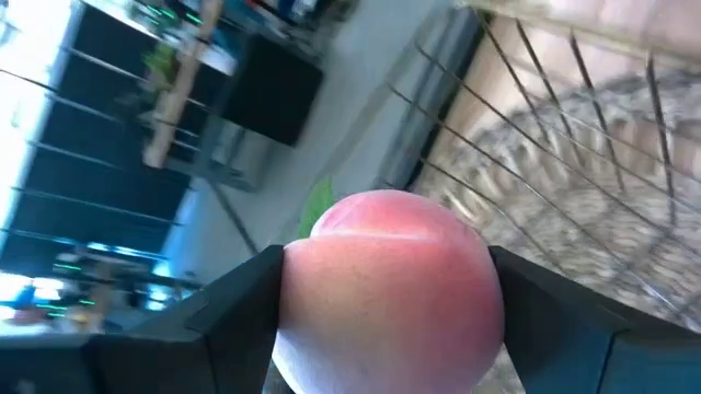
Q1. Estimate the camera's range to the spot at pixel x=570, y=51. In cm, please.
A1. 25.4 cm

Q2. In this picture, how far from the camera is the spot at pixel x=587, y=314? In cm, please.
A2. 6.6 cm

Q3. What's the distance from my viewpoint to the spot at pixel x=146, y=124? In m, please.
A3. 3.007 m

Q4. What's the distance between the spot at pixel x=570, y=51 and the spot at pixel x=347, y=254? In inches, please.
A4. 10.0 in

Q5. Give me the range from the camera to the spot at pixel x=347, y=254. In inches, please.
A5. 3.8 in

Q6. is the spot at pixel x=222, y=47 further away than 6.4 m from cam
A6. No

